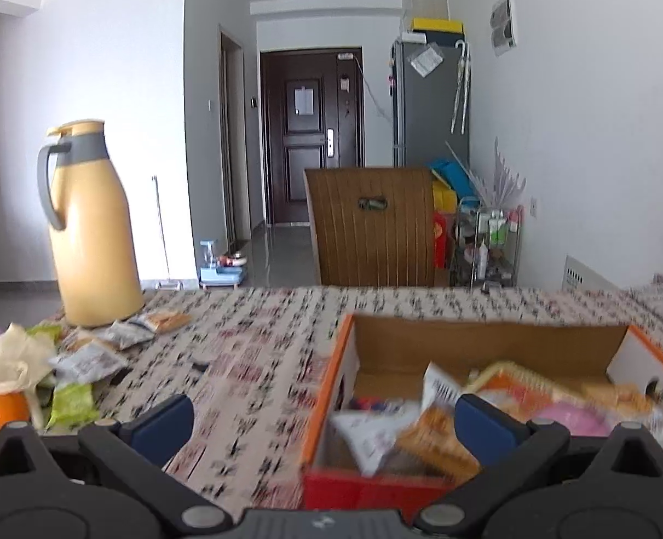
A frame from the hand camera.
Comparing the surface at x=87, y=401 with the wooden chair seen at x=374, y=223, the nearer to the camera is the surface at x=87, y=401.
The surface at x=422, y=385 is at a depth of 39.7 centimetres.
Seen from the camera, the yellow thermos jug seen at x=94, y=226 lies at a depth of 51.2 centimetres.
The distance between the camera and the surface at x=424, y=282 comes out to 123.3 centimetres.
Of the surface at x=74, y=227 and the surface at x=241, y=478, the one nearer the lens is the surface at x=241, y=478.
